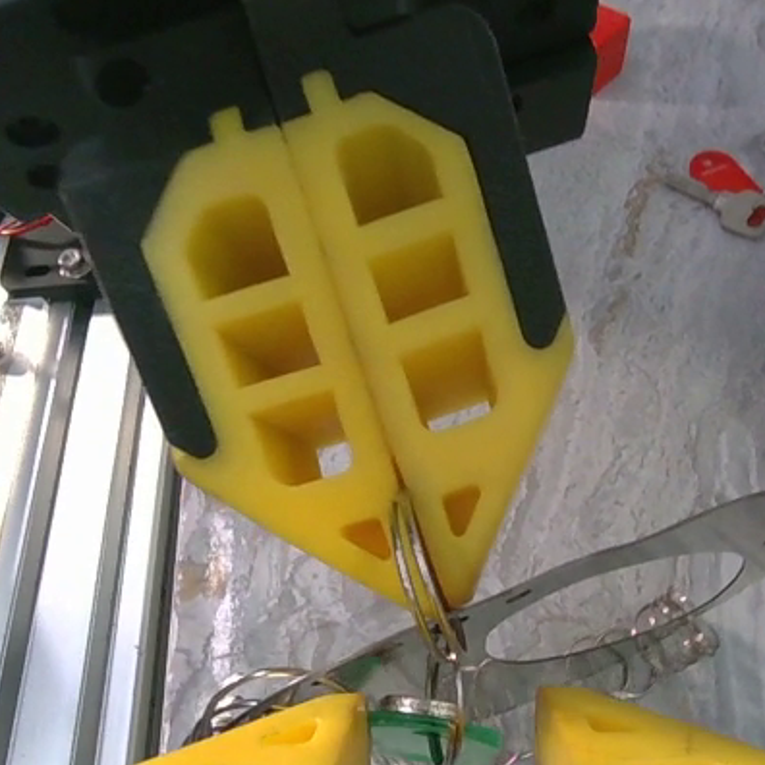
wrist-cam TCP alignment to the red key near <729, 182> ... 0.130 m to the right and 0.032 m up
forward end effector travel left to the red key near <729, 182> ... 0.292 m
